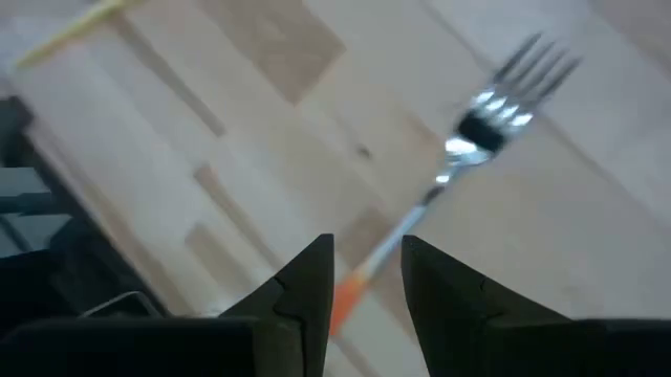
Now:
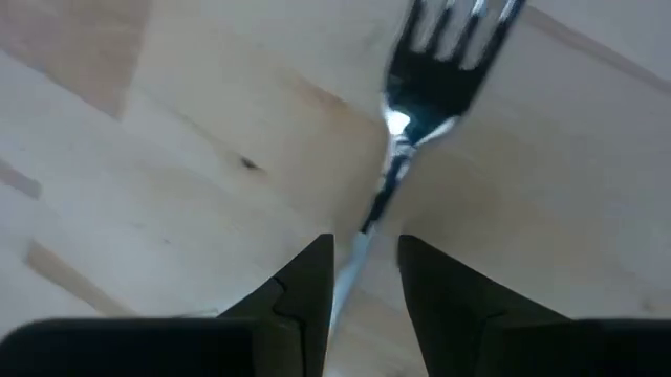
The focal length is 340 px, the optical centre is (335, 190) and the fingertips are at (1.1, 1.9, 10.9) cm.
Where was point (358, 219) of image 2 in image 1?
[417, 198]
